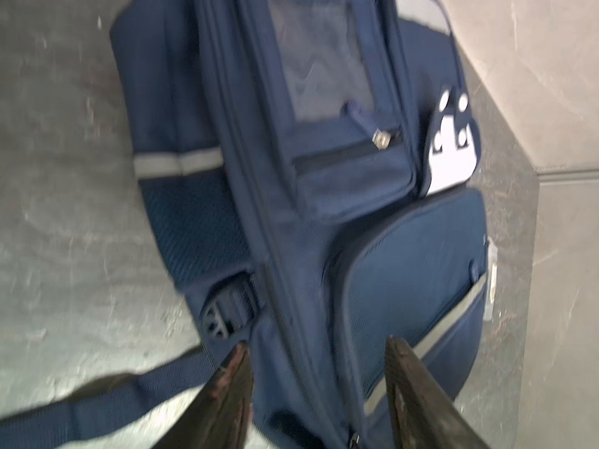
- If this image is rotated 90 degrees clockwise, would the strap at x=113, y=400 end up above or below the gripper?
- Above.
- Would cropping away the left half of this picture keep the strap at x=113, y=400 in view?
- No.
